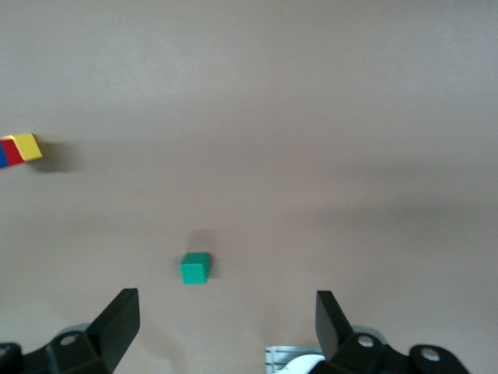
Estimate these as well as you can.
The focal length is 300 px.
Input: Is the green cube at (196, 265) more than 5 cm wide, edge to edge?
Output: Yes
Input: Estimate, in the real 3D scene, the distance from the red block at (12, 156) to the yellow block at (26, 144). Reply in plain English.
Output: Straight-line distance, the red block at (12, 156) to the yellow block at (26, 144): 4.9 cm.
